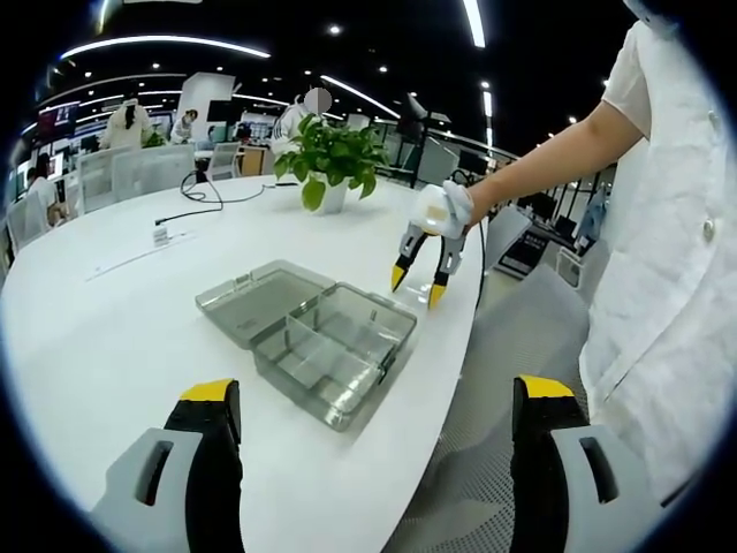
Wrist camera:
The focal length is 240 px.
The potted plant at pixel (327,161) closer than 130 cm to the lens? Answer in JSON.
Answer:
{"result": true}
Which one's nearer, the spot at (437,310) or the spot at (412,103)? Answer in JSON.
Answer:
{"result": "spot at (437,310)"}
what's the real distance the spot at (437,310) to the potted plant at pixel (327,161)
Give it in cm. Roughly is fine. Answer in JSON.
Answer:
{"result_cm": 51}
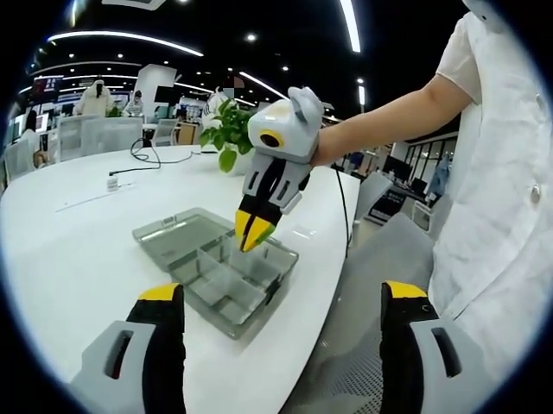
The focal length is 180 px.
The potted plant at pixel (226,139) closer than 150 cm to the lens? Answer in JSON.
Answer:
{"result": true}
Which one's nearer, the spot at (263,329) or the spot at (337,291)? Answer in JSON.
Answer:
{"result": "spot at (263,329)"}
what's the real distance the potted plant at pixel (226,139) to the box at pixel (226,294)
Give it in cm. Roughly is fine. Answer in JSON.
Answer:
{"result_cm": 60}
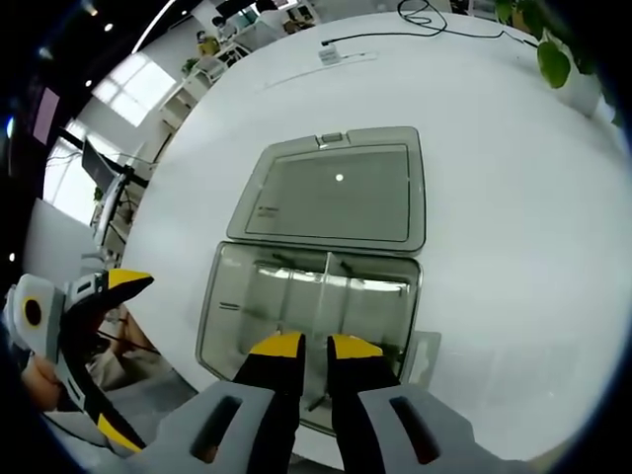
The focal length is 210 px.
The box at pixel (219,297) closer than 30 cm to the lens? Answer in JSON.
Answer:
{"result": true}
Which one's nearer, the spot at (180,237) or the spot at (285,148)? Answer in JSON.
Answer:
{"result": "spot at (285,148)"}
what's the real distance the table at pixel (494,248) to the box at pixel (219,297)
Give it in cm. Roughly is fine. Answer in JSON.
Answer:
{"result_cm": 24}
